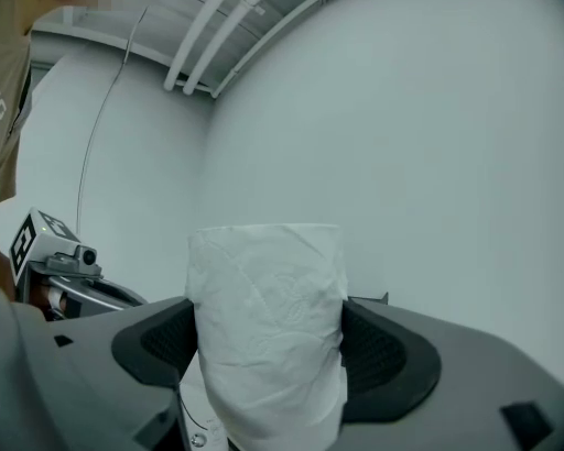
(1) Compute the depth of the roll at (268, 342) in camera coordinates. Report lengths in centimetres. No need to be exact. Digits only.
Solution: 6
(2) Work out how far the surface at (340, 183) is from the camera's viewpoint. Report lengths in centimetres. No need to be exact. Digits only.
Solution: 40
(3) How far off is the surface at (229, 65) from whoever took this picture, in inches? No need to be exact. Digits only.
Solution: 44
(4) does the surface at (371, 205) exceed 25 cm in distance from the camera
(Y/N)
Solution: Y
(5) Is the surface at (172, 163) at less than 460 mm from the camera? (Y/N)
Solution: N
